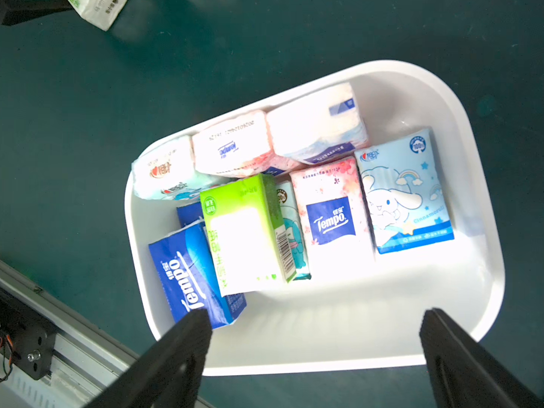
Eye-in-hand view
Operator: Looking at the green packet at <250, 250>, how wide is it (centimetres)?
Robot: 5.5cm
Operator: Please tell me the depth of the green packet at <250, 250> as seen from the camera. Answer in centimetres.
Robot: 17.6cm
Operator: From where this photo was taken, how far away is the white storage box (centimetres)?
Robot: 20.1cm
